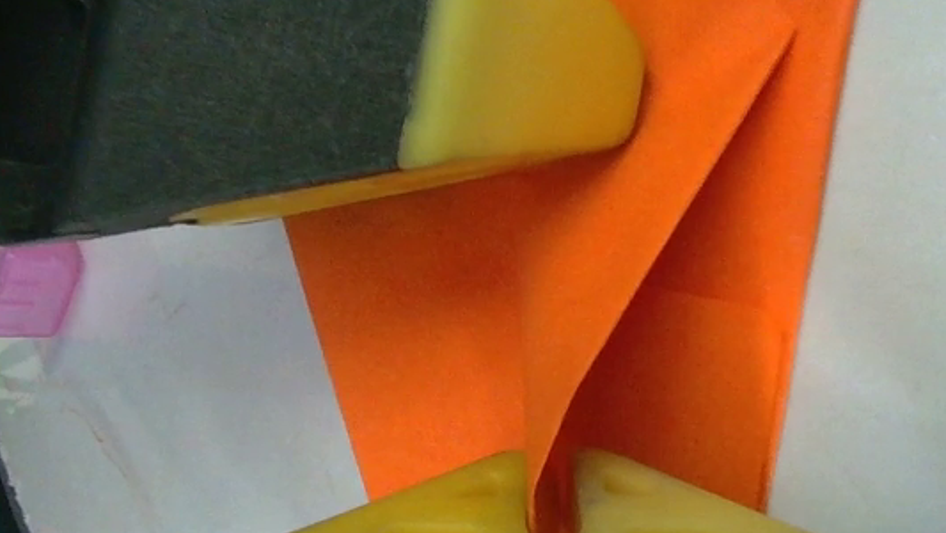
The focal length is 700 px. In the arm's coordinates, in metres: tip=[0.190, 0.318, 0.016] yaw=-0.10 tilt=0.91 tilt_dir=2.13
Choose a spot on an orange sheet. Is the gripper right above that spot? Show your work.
Orange sheet: at (513, 308)
Spot straight below the gripper: (589, 479)
Offset right in the image ~ -0.014 m
Offset up in the image ~ 0.026 m
Image right, in the arm's axes = (cos(yaw), sin(yaw)) = (cos(-0.10), sin(-0.10)) = (0.995, -0.100)
Image up, in the arm's axes = (-sin(yaw), cos(yaw)) = (0.100, 0.995)
Move = offset right * image right + offset up * image up = -0.014 * (0.995, -0.100) + 0.026 * (0.100, 0.995) = (-0.011, 0.027) m
New position = tip + move = (0.190, 0.318) + (-0.011, 0.027) = (0.179, 0.345) m
Distance to move = sqrt((-0.011)**2 + 0.027**2) = 0.029 m
Lined up (within 0.02 m)? 0.029 >= 0.02, so no
